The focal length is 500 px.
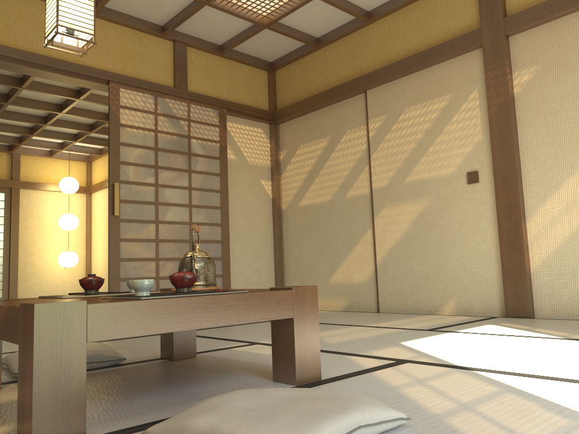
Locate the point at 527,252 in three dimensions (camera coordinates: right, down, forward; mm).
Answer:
(1810, 273, 3818)

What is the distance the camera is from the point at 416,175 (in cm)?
462

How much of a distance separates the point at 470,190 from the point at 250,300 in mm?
3067

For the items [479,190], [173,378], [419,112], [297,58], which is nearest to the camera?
[173,378]

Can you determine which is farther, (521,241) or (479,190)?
(479,190)

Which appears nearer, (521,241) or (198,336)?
(198,336)

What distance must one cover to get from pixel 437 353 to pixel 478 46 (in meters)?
2.89

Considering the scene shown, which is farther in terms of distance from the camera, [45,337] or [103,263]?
[103,263]

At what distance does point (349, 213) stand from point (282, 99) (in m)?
1.77

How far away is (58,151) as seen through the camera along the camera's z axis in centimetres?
963

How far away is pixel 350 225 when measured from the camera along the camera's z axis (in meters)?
5.21

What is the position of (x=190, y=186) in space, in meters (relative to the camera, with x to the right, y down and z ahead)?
(-1.02, -0.32, 5.14)

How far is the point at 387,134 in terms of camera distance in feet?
16.0

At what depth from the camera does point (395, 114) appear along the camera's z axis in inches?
190

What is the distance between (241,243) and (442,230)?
7.40 ft

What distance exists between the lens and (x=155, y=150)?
492 cm

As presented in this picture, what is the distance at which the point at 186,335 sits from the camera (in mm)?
2486

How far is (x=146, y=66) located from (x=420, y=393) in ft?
14.6

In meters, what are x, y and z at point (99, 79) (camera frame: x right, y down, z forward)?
(-1.76, -1.27, 4.65)

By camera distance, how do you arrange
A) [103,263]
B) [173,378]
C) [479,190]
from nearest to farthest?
[173,378] → [479,190] → [103,263]

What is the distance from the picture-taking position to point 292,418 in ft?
3.63

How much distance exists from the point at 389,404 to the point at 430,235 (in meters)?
3.17

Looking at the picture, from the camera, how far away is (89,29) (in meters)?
2.98
